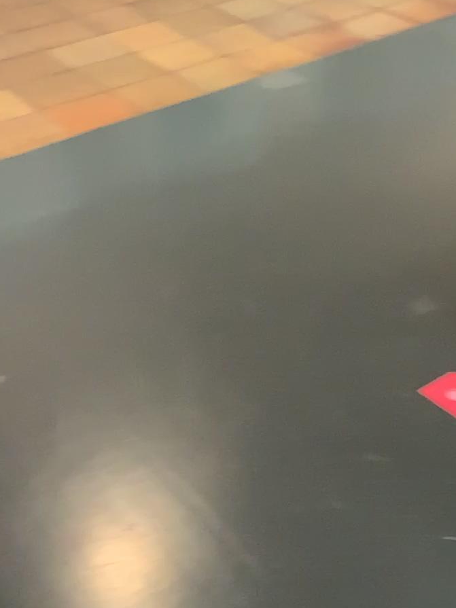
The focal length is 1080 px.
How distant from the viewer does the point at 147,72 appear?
3.84 metres

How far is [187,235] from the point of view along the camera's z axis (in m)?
2.88

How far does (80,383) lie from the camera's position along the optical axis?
7.82ft

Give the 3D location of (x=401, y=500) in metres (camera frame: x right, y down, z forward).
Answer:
(0.32, 0.36, 2.01)

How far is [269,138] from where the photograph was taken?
3334mm

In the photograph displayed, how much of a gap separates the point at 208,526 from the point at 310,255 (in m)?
0.94

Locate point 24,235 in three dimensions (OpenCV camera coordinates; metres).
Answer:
(-0.54, -0.18, 2.93)

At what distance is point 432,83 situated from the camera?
3612 mm

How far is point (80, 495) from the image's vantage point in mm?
2090

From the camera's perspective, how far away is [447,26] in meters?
4.05

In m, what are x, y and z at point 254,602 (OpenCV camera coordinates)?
(0.05, 0.50, 1.84)

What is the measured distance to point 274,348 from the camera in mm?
2432

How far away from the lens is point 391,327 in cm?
246
